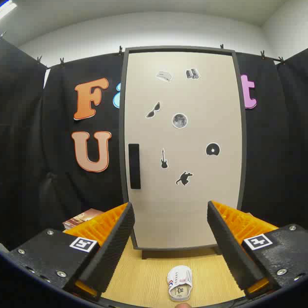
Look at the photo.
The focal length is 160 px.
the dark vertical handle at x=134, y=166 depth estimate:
416mm.
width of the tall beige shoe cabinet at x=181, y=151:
343mm.
